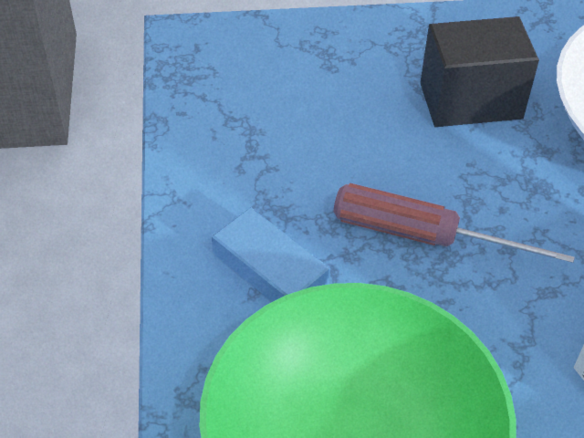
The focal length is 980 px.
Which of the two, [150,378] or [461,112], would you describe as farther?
[461,112]

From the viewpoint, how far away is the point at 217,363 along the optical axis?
18.28 inches

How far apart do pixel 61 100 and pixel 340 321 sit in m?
1.481

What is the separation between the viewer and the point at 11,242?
176.7cm

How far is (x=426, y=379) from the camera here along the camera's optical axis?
1.616 ft

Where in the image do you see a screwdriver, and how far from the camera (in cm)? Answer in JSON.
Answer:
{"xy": [411, 219], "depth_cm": 55.2}

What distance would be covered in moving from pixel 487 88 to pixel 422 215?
0.349 ft

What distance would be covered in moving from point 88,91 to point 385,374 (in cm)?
162.7

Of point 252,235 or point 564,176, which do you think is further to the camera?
point 564,176

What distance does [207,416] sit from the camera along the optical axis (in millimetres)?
448

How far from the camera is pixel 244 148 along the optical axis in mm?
612

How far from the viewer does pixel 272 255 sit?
0.536 meters

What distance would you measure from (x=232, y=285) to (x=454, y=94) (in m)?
0.185

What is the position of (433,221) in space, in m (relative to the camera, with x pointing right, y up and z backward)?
(0.080, -0.001, -0.549)

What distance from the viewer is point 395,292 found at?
49.2 centimetres

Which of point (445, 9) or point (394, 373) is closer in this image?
point (394, 373)

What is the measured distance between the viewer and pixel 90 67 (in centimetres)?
206.9

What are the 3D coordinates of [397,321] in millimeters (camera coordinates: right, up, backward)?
(54, -52, -497)
